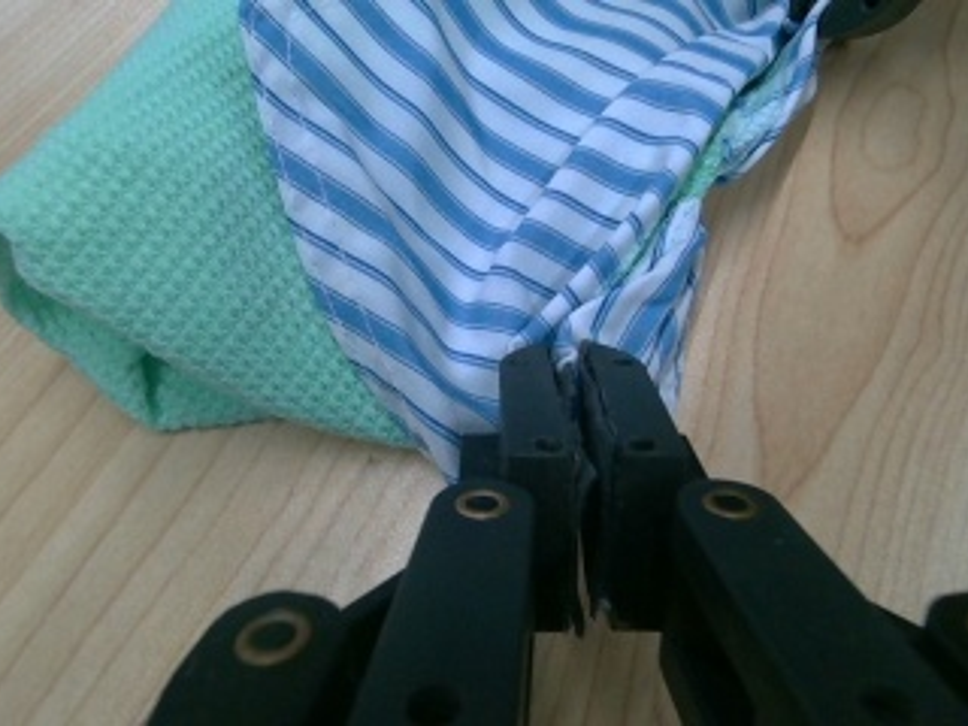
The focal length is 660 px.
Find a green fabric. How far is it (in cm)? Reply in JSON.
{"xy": [134, 249], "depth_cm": 10.3}
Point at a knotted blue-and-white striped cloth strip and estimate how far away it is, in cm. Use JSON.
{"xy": [506, 134], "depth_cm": 12.3}
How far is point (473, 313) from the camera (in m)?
0.104
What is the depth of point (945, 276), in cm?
12.3
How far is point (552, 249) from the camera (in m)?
0.106
